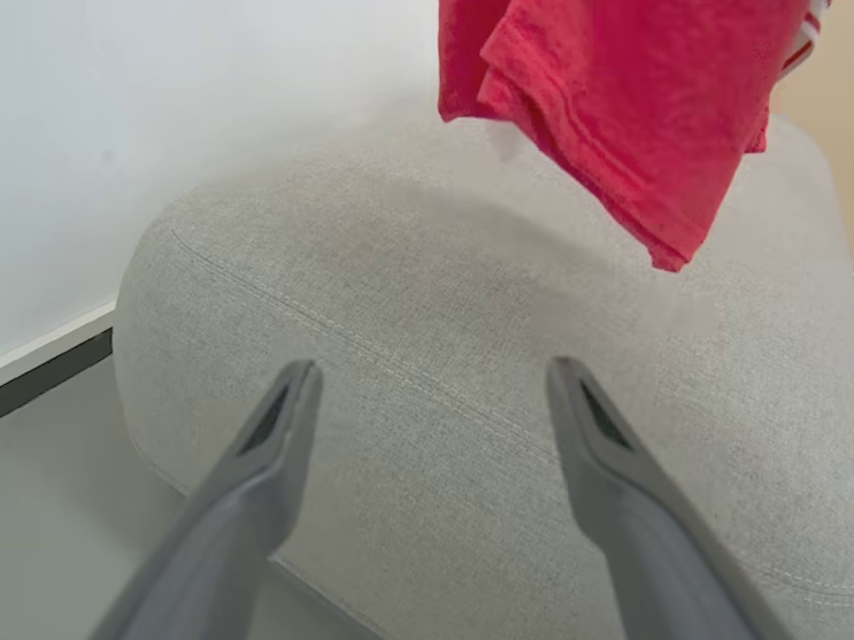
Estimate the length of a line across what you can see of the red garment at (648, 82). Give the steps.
True size: about 15.6 cm
Edges: (441, 82), (774, 82)
Size in the image = 774 - 441 = 333 px
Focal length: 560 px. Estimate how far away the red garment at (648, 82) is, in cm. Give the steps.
Distance from the camera = focal length * true size / size in the image = 560 * 15.6 / 333 = 26.2 cm
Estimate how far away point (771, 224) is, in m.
0.516
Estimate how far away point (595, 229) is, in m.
0.436
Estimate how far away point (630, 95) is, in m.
0.252
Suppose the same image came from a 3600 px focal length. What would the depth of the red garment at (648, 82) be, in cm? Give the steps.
Distance from the camera = focal length * true size / size in the image = 3600 * 15.6 / 333 = 168.6 cm
